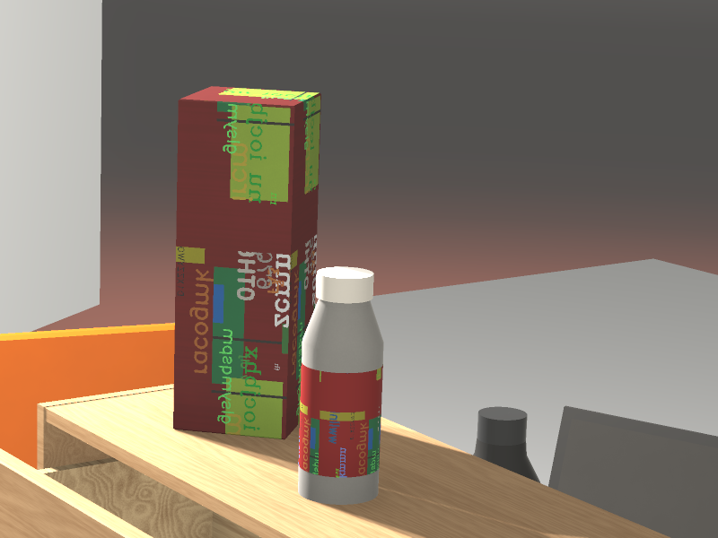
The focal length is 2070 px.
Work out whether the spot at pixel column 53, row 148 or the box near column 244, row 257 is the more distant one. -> The spot at pixel column 53, row 148
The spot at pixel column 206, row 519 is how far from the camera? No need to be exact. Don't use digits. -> One hundred thirty-two centimetres
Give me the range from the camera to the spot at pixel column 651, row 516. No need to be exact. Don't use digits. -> One hundred sixty centimetres
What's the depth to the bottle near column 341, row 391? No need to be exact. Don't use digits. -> One hundred seven centimetres
